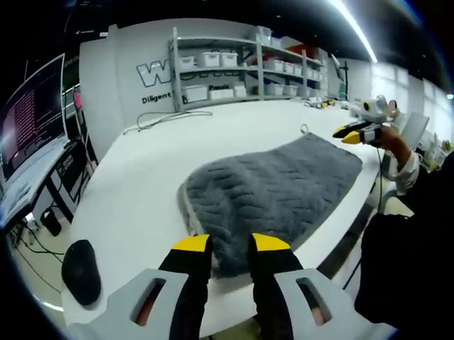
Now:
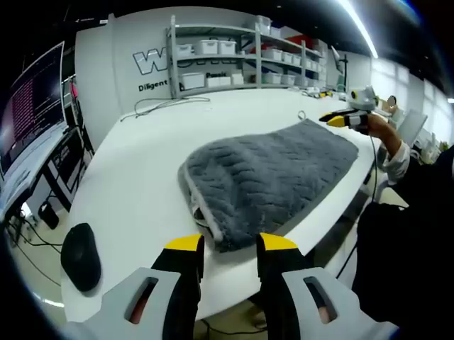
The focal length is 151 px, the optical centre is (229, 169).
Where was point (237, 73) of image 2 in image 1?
[239, 85]
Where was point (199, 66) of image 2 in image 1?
[202, 78]
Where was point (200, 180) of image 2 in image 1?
[198, 205]
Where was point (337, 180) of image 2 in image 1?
[340, 198]
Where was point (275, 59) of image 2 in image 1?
[277, 69]
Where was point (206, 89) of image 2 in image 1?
[209, 102]
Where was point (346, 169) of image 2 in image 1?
[350, 185]
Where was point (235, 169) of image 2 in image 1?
[234, 193]
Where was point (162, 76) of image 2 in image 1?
[166, 89]
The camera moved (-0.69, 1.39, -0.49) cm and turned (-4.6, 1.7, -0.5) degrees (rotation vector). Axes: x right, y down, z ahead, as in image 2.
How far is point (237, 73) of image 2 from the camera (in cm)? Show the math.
Same point in image 1: (239, 85)
Lens distortion: too large to triangulate
Depth ≈ 256.4 cm
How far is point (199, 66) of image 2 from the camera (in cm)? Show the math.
Same point in image 1: (202, 78)
Lens distortion: too large to triangulate
Depth ≈ 229.1 cm
